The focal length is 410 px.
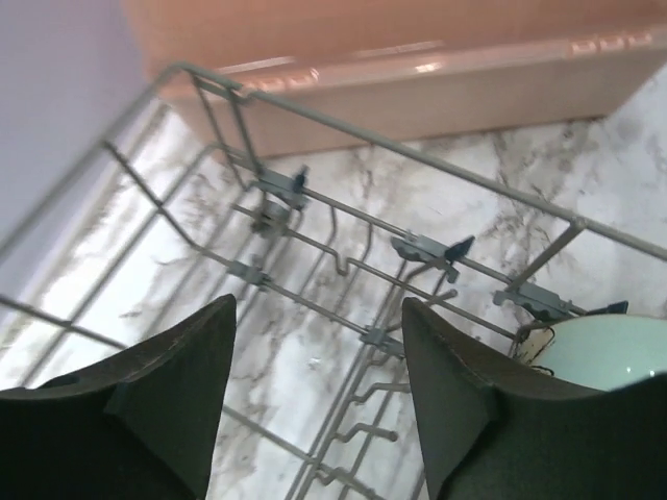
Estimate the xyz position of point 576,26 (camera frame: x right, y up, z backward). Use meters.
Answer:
(0.168, 0.160, -0.282)

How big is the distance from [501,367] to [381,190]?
0.306 meters

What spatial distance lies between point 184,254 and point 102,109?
159mm

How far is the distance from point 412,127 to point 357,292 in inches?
6.24

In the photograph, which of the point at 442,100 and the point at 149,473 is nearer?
the point at 149,473

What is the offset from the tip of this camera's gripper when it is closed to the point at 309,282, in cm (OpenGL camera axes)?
(-1.7, -0.4, -19.6)

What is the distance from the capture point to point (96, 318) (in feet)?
1.120

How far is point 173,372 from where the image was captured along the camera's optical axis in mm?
92

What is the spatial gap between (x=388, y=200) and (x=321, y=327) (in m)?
0.131

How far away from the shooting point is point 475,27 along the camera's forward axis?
0.276 metres

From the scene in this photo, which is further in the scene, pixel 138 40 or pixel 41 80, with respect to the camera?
pixel 41 80

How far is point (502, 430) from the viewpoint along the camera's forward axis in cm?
6.0

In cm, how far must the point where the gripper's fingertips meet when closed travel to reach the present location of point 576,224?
12.1

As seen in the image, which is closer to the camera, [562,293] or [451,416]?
[451,416]

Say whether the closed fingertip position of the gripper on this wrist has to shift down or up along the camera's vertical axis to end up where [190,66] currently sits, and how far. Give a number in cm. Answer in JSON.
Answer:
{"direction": "up", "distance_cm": 12.4}

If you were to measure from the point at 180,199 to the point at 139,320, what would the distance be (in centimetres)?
11.8

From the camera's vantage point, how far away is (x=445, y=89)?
12.37 inches

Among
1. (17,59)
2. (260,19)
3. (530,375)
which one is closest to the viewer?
(530,375)

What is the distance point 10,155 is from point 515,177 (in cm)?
41.9

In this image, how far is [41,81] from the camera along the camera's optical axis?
31.3 centimetres

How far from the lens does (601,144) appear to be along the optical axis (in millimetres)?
386

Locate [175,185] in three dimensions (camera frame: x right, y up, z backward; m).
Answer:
(-0.145, 0.062, -0.366)

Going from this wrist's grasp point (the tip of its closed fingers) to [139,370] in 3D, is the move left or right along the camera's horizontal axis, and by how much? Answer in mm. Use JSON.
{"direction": "left", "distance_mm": 33}

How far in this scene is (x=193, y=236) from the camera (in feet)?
1.208

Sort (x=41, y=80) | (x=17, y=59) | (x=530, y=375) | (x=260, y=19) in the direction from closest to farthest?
(x=530, y=375) < (x=260, y=19) < (x=17, y=59) < (x=41, y=80)

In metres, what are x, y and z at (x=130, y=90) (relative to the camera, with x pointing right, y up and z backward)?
(-0.204, 0.163, -0.399)

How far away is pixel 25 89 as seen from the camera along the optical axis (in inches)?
11.97
